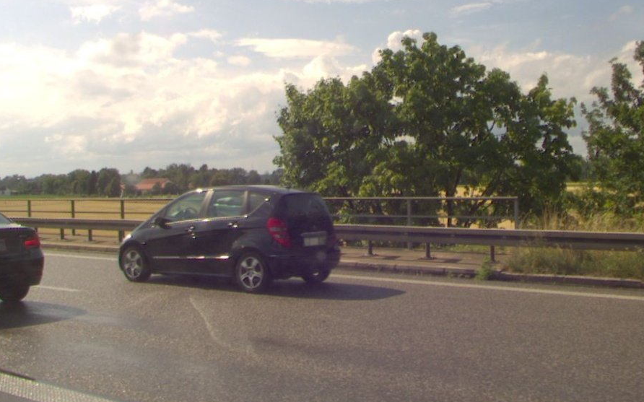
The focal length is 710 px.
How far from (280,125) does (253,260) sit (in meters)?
14.5

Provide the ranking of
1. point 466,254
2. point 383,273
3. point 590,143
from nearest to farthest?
1. point 383,273
2. point 466,254
3. point 590,143

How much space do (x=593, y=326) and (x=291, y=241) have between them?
4.10 m

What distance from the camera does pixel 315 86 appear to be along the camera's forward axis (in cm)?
2612

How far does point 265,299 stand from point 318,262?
0.90 m

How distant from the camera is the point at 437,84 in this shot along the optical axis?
74.4 ft

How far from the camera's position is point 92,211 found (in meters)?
21.6

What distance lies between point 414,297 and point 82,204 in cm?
1474

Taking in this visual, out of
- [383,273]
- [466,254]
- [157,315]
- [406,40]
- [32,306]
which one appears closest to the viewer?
[157,315]

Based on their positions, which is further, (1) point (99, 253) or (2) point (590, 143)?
(2) point (590, 143)

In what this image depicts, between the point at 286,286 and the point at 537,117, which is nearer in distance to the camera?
the point at 286,286

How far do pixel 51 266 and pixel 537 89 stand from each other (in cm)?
1839

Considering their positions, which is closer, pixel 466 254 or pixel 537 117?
pixel 466 254

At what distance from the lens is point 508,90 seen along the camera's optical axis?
23.8m

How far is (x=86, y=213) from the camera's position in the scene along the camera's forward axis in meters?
21.7

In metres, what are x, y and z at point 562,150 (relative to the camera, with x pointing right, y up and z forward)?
(7.93, 1.61, 23.75)

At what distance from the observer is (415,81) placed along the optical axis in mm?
22242

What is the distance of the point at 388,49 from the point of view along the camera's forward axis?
22.5 m

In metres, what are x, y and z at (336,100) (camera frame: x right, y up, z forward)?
(0.45, 3.08, 22.49)

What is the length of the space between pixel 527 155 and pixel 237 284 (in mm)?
14289

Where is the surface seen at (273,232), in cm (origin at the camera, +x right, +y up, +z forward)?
(-69, -43, 1011)

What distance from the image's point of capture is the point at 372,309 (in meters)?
8.89

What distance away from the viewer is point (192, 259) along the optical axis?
11051mm
